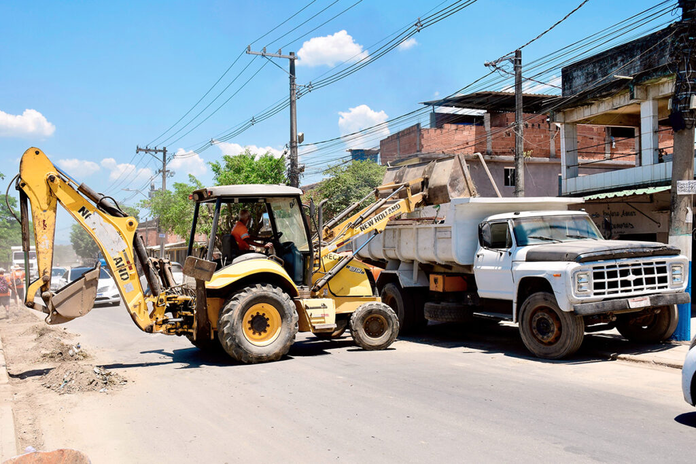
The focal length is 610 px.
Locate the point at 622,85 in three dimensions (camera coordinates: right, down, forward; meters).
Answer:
(8.34, -4.44, 18.66)

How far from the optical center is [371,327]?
11.2 metres

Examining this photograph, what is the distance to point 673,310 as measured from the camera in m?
10.4

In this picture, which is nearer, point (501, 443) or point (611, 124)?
point (501, 443)

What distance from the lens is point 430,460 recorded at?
5.11 m

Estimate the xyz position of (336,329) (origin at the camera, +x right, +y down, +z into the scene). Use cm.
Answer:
(-22, 189, 1183)

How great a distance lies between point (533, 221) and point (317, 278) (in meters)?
4.01

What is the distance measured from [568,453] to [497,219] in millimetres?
6511

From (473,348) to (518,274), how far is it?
1.95 metres

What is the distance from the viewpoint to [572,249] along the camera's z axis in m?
9.71

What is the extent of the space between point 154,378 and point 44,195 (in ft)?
10.7

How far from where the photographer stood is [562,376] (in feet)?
28.3

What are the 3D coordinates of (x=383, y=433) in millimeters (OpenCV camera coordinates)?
(345, 1942, 5922)

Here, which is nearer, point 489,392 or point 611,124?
point 489,392

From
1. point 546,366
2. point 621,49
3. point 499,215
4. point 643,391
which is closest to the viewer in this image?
point 643,391

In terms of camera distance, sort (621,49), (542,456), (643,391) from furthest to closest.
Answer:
(621,49) → (643,391) → (542,456)

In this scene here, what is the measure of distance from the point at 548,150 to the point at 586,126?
267 centimetres

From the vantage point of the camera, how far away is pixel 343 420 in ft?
21.0

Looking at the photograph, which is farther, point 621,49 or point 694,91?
point 621,49

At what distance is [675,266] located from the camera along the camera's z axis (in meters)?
10.1

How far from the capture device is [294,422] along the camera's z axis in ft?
21.0

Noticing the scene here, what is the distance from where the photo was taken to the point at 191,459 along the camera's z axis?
5324 mm

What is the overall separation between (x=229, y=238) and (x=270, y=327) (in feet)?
5.70
